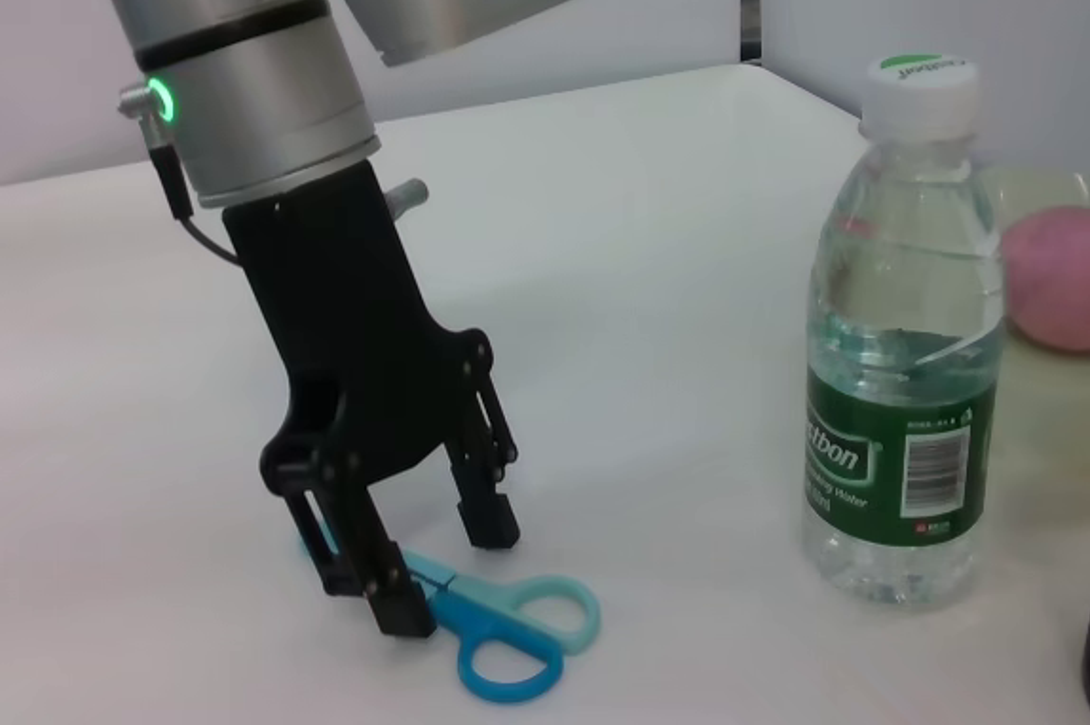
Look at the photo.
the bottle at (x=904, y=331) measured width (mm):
58
